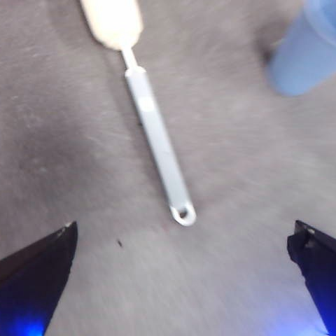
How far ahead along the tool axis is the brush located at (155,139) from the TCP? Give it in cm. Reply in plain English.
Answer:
The along-axis distance from the fingertips to the brush located at (155,139) works out to 18.9 centimetres.
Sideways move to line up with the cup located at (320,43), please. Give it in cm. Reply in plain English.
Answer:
With respect to the gripper tips, the lateral displacement of the cup located at (320,43) is 12.6 centimetres to the right.
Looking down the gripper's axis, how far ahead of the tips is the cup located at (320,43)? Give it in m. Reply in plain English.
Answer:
The axial distance from the jaws to the cup located at (320,43) is 0.204 metres.
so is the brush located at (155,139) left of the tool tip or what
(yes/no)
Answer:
yes
